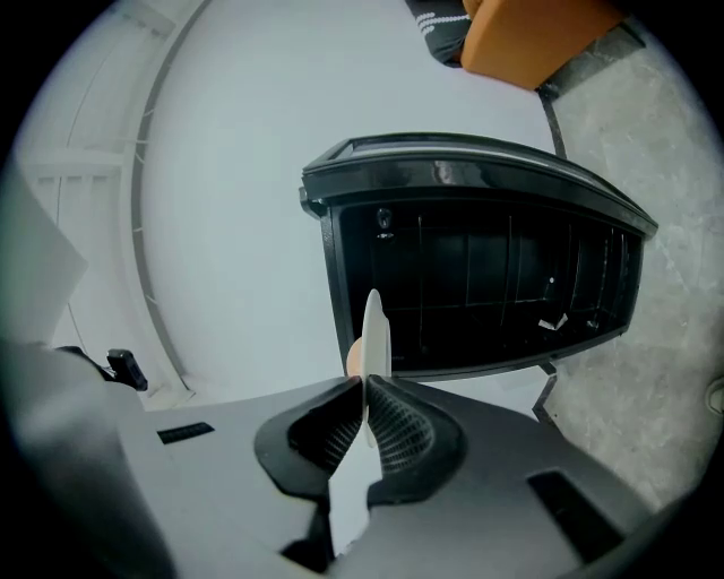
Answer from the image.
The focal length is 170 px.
So how far away from us is point (x=434, y=370) in this picture? Measure in centimeters. 33.0 cm
Range to point (x=338, y=131)? Measure in centimeters. 46.3 cm
Estimate the camera's range to point (x=413, y=170). Measure in centimeters. 19.8 cm
What distance is point (x=353, y=422) from the camera at? Measure in centimeters. 9.1 cm
How far is point (x=513, y=197) from me, looking through this camera? Measure in centimeters. 21.8 cm
